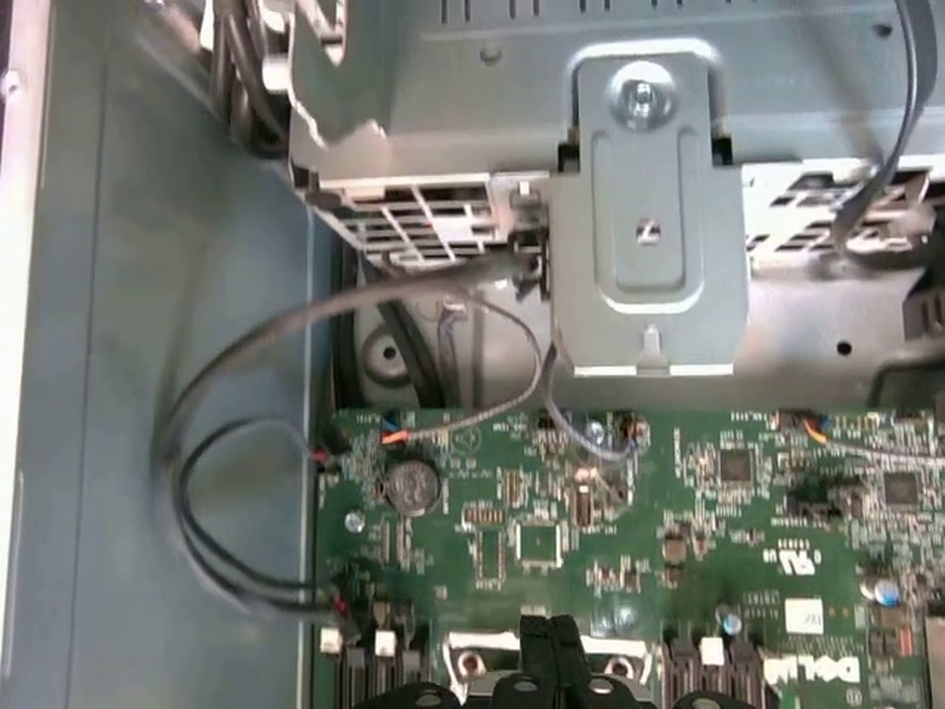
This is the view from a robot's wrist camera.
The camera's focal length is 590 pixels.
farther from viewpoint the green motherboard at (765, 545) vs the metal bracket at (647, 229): green motherboard
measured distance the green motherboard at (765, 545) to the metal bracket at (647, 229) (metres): 0.14
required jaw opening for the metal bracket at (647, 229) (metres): 0.05
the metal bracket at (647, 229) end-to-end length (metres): 0.08
